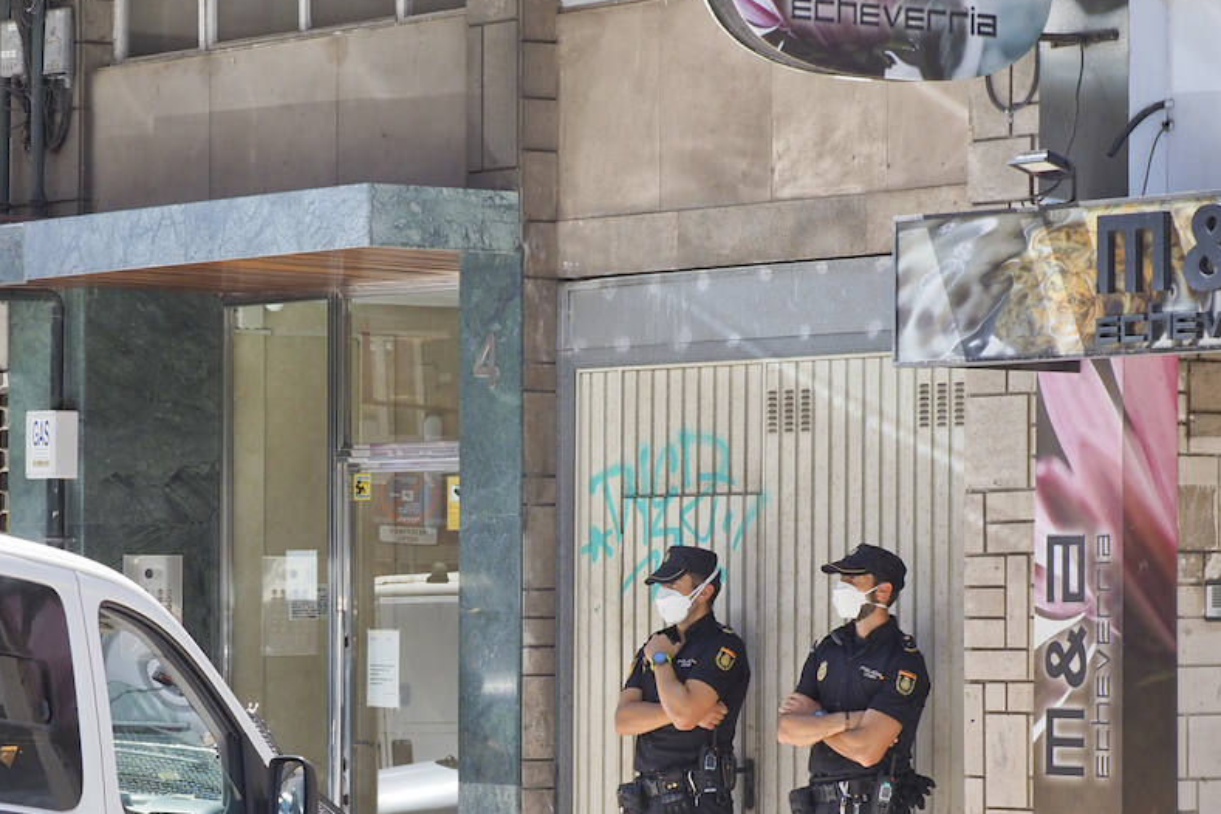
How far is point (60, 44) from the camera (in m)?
14.789
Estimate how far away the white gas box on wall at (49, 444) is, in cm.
1456.2
